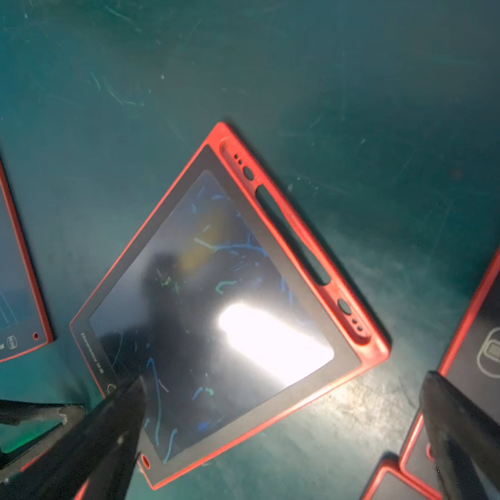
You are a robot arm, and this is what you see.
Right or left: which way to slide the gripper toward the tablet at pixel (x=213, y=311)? Left
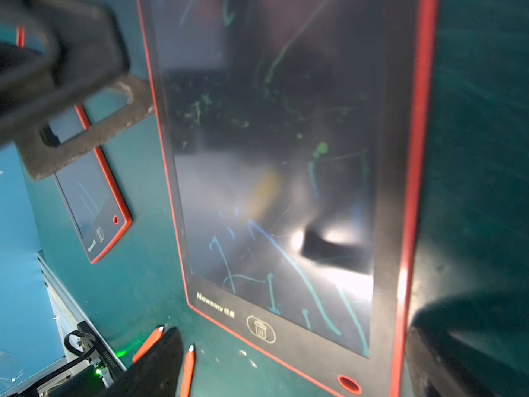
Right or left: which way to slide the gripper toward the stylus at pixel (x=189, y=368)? Left
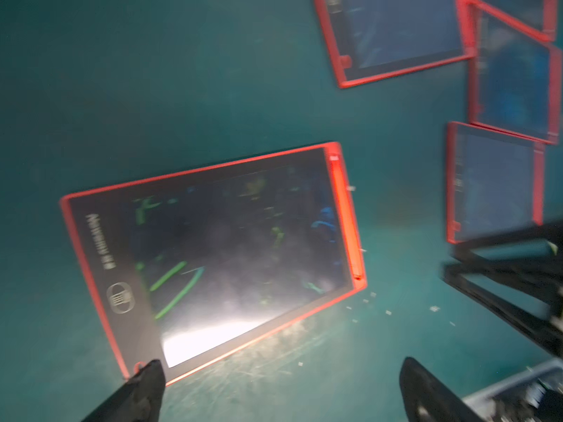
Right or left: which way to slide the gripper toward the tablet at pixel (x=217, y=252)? Left
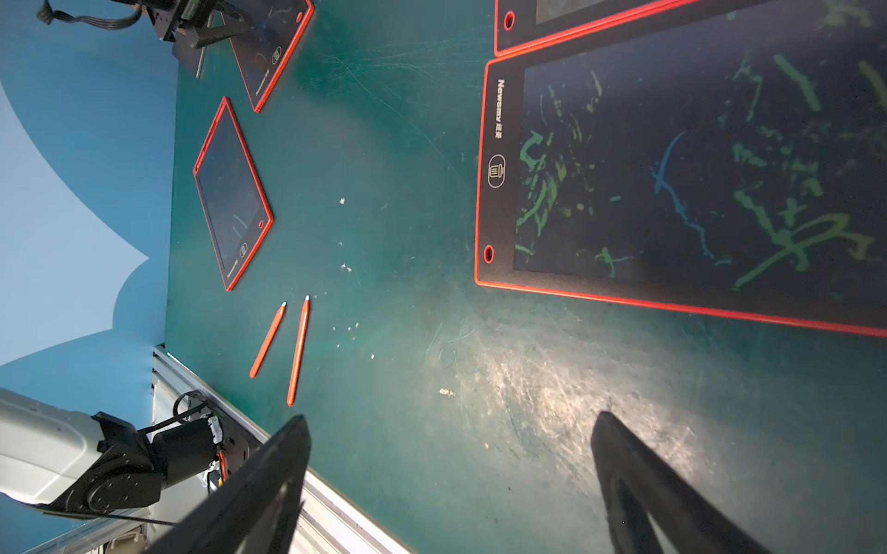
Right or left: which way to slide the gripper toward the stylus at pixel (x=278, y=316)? Left
